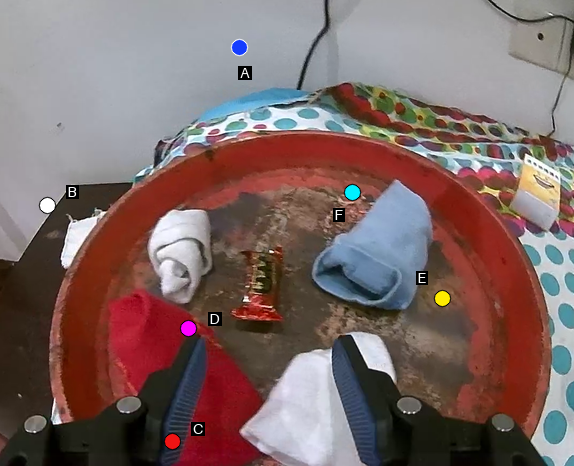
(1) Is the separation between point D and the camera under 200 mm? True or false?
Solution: true
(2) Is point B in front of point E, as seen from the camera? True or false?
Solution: false
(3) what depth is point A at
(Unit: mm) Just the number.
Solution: 383
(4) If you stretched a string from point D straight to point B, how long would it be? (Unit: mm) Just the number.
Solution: 747
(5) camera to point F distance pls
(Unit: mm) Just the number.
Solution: 292
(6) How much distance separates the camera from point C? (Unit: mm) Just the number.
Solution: 67
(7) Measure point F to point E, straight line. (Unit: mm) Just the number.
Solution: 126
